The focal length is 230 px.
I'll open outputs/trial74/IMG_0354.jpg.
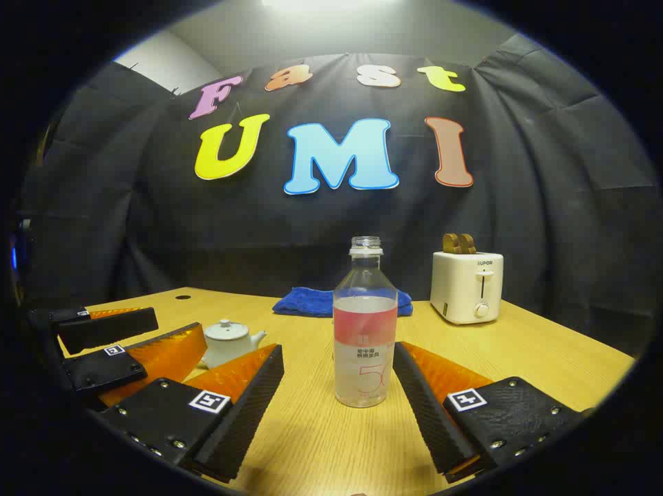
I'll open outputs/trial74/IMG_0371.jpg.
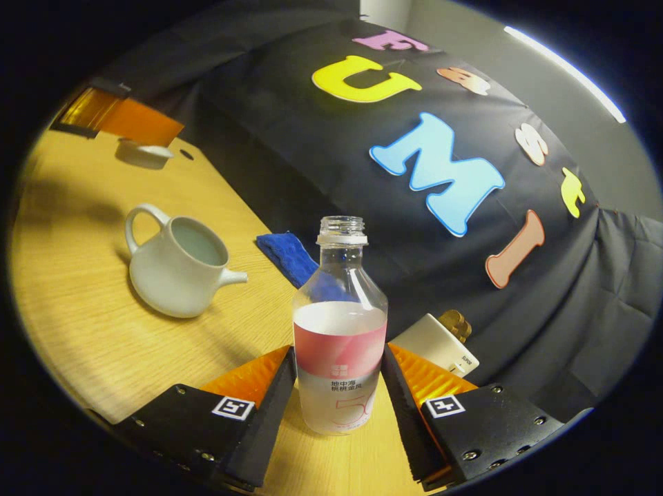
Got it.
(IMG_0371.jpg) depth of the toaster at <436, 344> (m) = 0.353
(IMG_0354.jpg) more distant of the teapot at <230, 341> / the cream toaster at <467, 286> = cream toaster
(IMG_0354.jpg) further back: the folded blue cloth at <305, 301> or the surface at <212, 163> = surface at <212, 163>
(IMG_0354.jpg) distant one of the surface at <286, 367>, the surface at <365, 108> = surface at <365, 108>
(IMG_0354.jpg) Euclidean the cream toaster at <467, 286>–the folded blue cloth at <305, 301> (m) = 0.396
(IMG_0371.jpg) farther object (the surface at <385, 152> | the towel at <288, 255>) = surface at <385, 152>
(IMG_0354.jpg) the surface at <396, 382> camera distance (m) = 0.222
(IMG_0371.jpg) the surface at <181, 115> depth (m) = 0.614
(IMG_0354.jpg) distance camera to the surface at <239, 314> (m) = 0.511
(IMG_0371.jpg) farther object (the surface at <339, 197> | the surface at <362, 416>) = surface at <339, 197>
